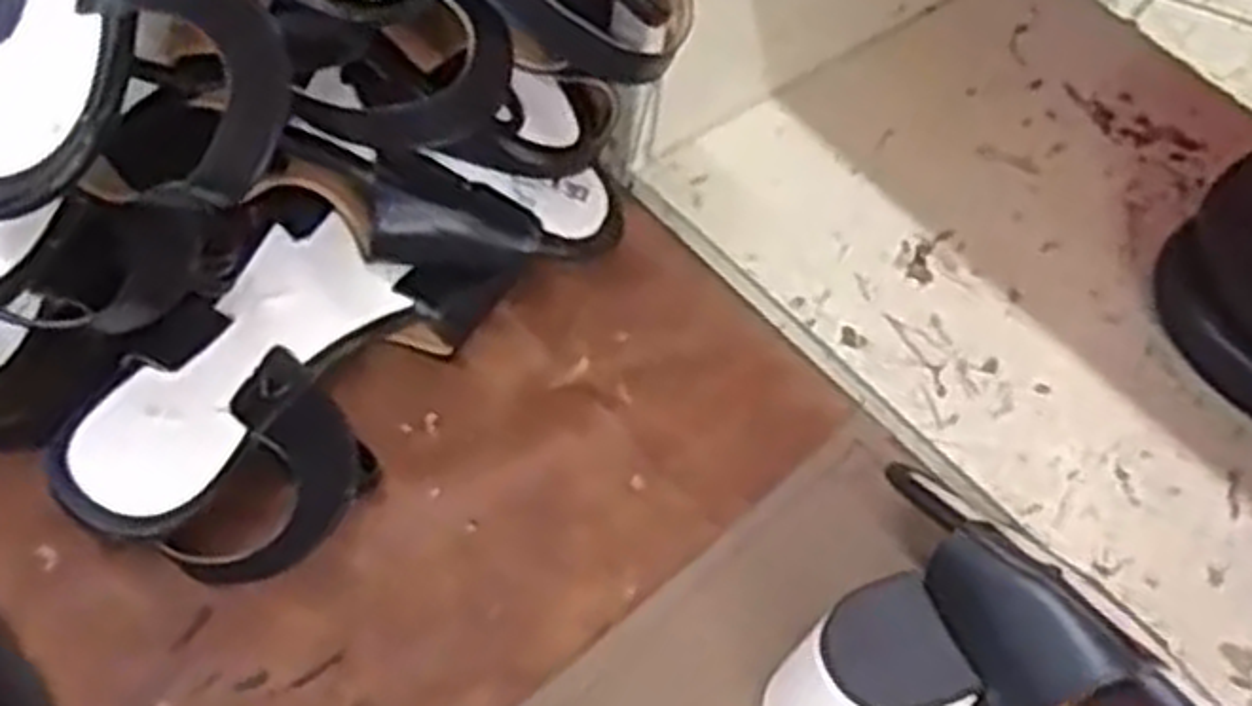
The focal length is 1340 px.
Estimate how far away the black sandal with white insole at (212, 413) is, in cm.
48.2
